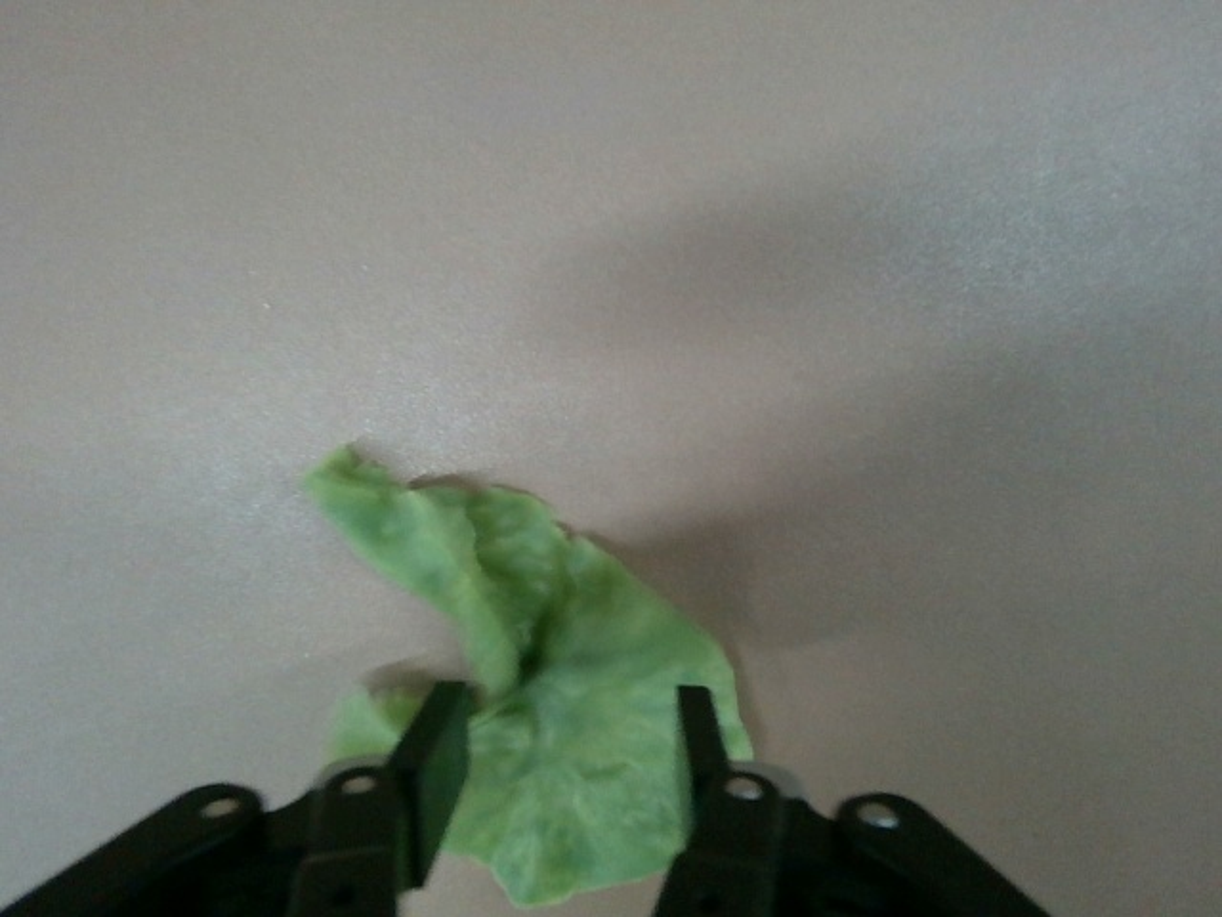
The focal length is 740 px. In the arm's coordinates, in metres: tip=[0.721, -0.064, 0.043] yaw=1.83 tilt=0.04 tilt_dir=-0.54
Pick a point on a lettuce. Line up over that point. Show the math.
Lettuce: at (526, 698)
Spot straight below the gripper: (584, 672)
Error right in the picture: about -0.016 m
Error up in the picture: about -0.007 m
Picture right, in the arm's axes = (cos(yaw), sin(yaw)) = (cos(1.83), sin(1.83)) = (-0.256, 0.967)
Picture up, in the arm's axes = (-sin(yaw), cos(yaw)) = (-0.967, -0.256)
Move = error right * picture right + error up * picture up = -0.016 * (-0.256, 0.967) + (-0.007) * (-0.967, -0.256) = (0.011, -0.014) m
Goal = tip + move = (0.721, -0.064) + (0.011, -0.014) = (0.732, -0.078) m
Length of the move = sqrt(0.011^2 + (-0.014)^2) = 0.018 m
Already lined up (within 0.02 m)? 0.018 < 0.02, so yes
